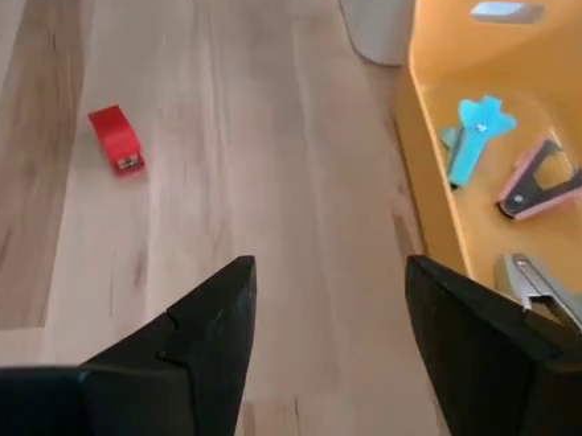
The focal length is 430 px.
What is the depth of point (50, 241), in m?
0.212
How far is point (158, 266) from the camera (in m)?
0.213
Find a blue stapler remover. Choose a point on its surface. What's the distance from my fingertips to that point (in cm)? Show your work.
Where the fingertips would meet: at (339, 270), depth ≈ 10.9 cm
Blue stapler remover: at (476, 132), depth ≈ 23.8 cm
Ahead = object depth − fingertip depth = 23.8 − 10.9 = 12.9 cm
Right of the fingertips ≈ 8.9 cm
Down from the fingertips ≈ -5.5 cm
Distance = √(ahead² + right² + down²) = √(12.9² + 8.9² + (-5.5)²) = 16.6 cm
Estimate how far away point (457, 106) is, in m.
0.289
